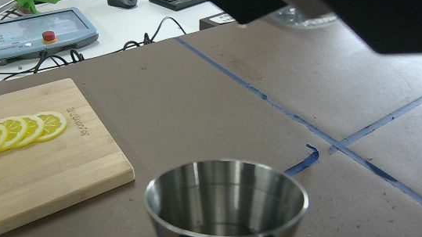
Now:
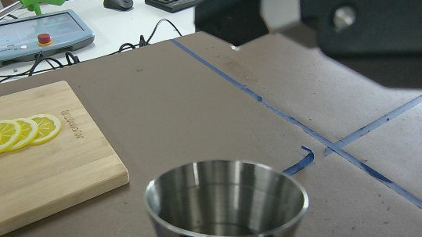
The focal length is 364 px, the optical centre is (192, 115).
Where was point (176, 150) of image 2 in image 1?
[181, 148]
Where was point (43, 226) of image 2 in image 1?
[49, 222]
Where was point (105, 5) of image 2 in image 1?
[109, 3]
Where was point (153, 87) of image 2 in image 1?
[157, 85]
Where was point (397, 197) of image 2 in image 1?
[402, 196]
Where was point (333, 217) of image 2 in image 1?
[339, 215]
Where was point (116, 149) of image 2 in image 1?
[121, 146]
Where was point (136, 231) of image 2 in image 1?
[142, 228]
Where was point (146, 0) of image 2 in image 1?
out of view
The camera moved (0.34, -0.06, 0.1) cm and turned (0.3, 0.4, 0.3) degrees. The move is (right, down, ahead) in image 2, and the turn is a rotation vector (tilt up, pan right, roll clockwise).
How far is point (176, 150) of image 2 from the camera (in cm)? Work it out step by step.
Same point in image 1: (181, 148)
Lens distortion: small
Without the rotation = (181, 148) rotated by (-0.3, -0.4, -0.3) degrees = (179, 150)
Disparity in x = 179 - 176 = 3 px, too small to triangulate
Depth by eye ≈ 44.9 cm
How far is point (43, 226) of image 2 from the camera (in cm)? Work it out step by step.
Same point in image 1: (49, 222)
Lens distortion: small
Without the rotation = (49, 222) rotated by (-0.3, -0.4, -0.3) degrees = (46, 225)
Disparity in x = 46 - 43 = 3 px, too small to triangulate
Depth by eye ≈ 35.6 cm
